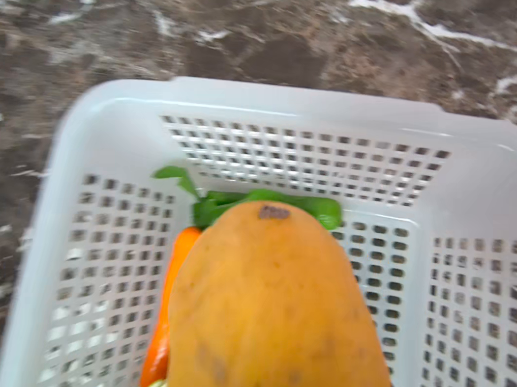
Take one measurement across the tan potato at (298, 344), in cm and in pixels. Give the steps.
True span ≈ 4.2 cm
Endpoints: (168, 344), (380, 344)
Span in the image = 380 − 168 = 212 px
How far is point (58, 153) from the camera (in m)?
0.18
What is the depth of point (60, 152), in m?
0.18
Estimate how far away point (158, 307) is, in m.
0.26
